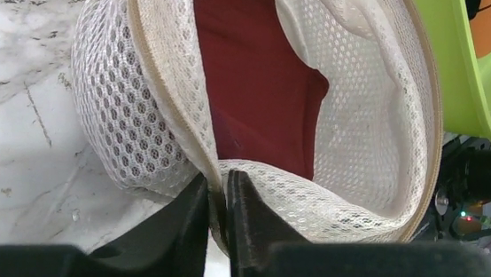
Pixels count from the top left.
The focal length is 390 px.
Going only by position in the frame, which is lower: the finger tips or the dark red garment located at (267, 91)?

the finger tips

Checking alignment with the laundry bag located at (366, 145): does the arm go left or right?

right

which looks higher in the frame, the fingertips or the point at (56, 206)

the fingertips

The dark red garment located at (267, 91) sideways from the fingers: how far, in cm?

2.5 cm right

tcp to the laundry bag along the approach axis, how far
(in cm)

3.7 cm

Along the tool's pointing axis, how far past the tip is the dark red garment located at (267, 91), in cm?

7.7 cm

